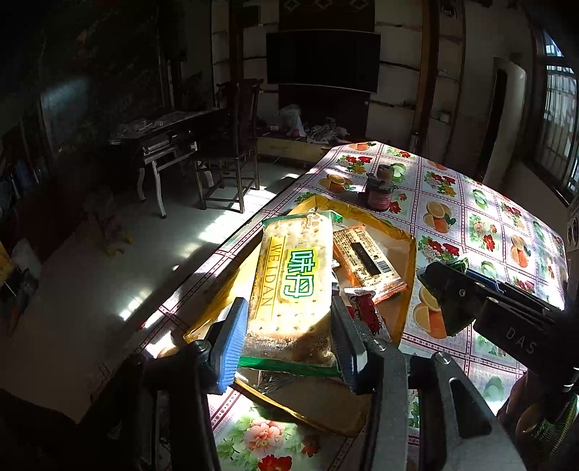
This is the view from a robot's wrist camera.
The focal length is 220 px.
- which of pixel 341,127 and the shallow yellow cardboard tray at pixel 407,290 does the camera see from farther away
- Pixel 341,127.
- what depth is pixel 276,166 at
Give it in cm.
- About 230.5cm.
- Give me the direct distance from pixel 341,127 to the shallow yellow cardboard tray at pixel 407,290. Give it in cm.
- About 243.5cm.
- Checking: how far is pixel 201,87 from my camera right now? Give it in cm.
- About 236.9cm.
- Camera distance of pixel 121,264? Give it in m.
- About 1.287m.
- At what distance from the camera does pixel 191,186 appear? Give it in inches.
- About 81.3in.
